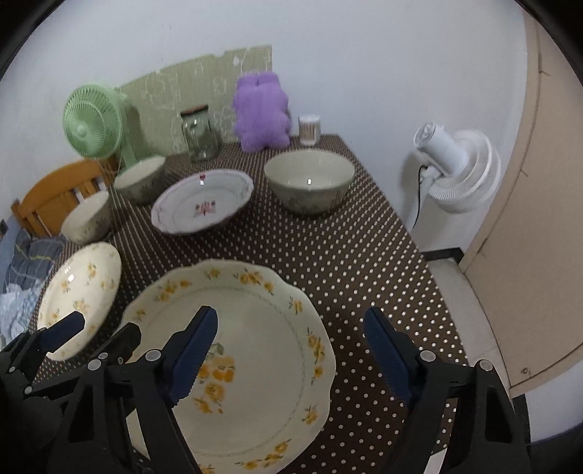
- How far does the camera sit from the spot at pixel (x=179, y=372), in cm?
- 6.5 cm
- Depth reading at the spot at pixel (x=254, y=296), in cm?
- 21.0 cm
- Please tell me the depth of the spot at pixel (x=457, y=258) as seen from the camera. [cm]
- 105.8 cm
